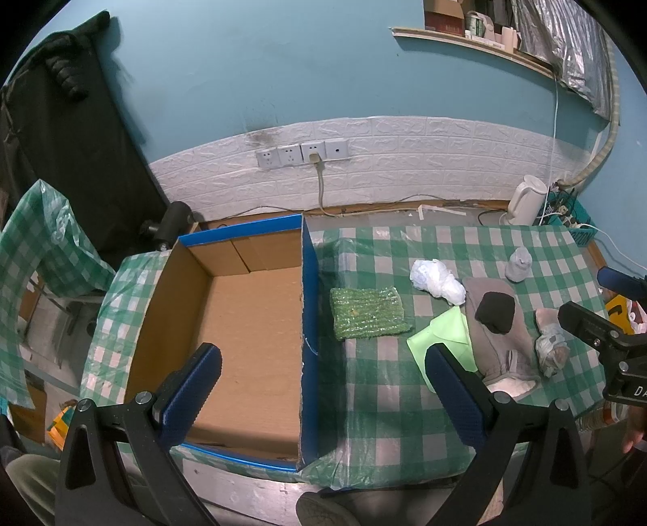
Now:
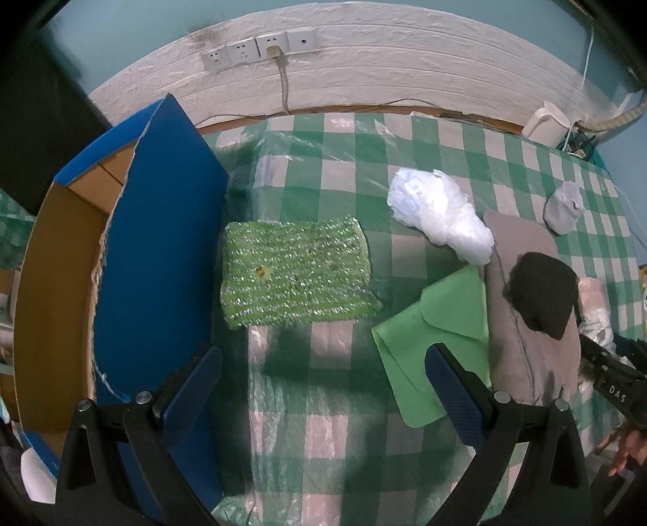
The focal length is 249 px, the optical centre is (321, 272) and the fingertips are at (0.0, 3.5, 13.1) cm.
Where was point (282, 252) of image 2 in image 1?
[362, 303]
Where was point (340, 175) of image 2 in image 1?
[384, 265]
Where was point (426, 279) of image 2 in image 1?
[433, 315]
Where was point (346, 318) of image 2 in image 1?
[395, 332]
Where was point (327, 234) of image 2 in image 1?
[382, 295]
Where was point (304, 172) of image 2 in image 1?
[365, 263]
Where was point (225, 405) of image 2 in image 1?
[328, 387]
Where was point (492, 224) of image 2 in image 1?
[467, 284]
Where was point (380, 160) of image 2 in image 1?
[405, 255]
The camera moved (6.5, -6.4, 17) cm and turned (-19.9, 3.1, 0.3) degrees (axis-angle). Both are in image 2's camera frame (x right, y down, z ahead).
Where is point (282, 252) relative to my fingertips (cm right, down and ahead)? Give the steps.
In image 1: (362, 303)
Lens distortion: small
With the camera's turn undone = (362, 303) rotated by (19.9, -3.1, -0.3) degrees = (349, 215)
Shift in x = 349 − 282 = 67 px
Pixels from centre = 349 − 321 = 28 px
Depth = (focal length × move right − pixels from centre × move ahead) / shift = (249 × 6.5 − 28 × 17) / 67 = (1618.5 − 476) / 67 = 1142.5 / 67 = 17.1 cm
Right of the camera = (x − centre x) × depth / focal length = (282 − 321) × 17.1 / 249 = -2.7 cm
Down from the camera = (y − centre y) × depth / focal length = (252 − 272) × 17.1 / 249 = -1.4 cm
From the fingertips = (right, down, depth) − fingertips = (-2.7, -1.4, 17.1) − (0.0, 3.5, 13.1) = (-2.7, -4.9, 4.0) cm
Between the fingers? no
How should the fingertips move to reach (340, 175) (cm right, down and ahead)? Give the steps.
In image 1: (384, 265)
Lens distortion: small
With the camera's turn undone = (384, 265) rotated by (19.9, -3.1, -0.3) degrees = (374, 174)
Shift in x = 374 − 340 = 34 px
Pixels from centre = 374 − 321 = 53 px
Depth = (focal length × move right − pixels from centre × move ahead) / shift = (249 × 6.5 − 53 × 17) / 34 = (1618.5 − 901) / 34 = 717.5 / 34 = 21.1 cm
Right of the camera ≈ 1.7 cm
Down from the camera ≈ -8.8 cm
From the fingertips = (right, down, depth) − fingertips = (1.7, -8.8, 21.1) − (0.0, 3.5, 13.1) = (1.7, -12.3, 8.0) cm
Between the fingers? no
